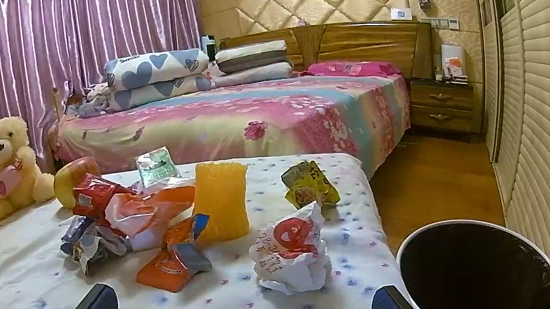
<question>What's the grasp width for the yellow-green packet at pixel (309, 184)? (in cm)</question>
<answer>About 4.9 centimetres.</answer>
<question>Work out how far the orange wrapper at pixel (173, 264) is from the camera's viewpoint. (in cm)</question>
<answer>26.9 centimetres, roughly.</answer>
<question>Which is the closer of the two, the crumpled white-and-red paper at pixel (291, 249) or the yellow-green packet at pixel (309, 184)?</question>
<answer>I'd say the crumpled white-and-red paper.</answer>
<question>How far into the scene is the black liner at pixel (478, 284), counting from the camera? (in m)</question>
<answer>That's 0.288 metres.</answer>
